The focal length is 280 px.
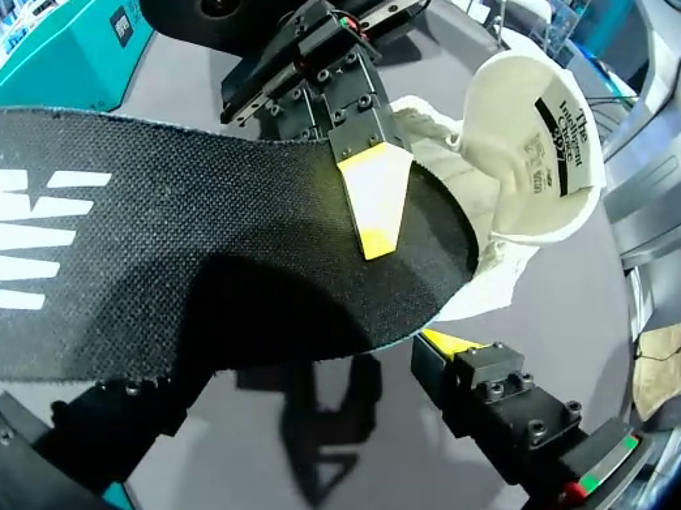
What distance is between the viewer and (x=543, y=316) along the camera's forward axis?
7.89 inches

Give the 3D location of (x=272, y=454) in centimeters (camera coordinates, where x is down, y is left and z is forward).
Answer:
(14.4, 4.6, 15.5)

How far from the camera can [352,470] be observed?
0.514 ft

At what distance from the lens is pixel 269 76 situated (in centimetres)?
10.6

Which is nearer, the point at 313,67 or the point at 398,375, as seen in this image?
the point at 313,67

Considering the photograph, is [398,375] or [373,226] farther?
[398,375]

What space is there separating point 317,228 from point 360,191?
0.070 feet

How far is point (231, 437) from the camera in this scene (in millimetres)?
155

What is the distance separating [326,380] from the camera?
0.573ft

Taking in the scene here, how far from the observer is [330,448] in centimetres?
16.1

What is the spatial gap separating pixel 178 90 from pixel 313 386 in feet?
1.06

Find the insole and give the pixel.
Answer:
[180,249]

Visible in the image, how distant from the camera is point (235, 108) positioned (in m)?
0.13

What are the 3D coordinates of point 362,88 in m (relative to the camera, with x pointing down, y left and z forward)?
(-0.060, -0.008, 0.087)

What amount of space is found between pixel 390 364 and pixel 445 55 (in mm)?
381

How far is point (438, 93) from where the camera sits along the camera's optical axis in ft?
0.85

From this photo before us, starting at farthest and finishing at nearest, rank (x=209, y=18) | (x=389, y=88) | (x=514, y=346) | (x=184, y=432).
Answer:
(x=389, y=88) → (x=514, y=346) → (x=184, y=432) → (x=209, y=18)

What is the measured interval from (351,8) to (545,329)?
0.28 m
